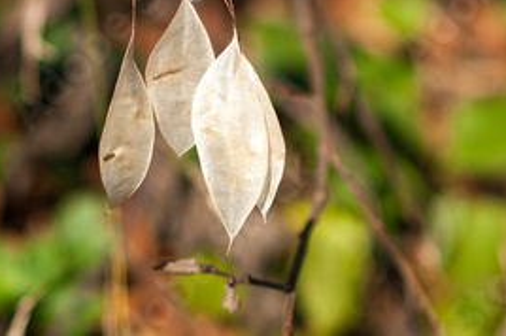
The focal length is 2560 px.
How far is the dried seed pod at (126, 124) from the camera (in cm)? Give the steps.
Opposite edges: (132, 40), (113, 208)
Real span ≈ 5.0 cm
Span in the image = √((132 - 113)² + (208 - 40)²) = 169 px
Distance from the camera = focal length × real span / span in the image = 2560 × 5.0 / 169 = 75.7 cm
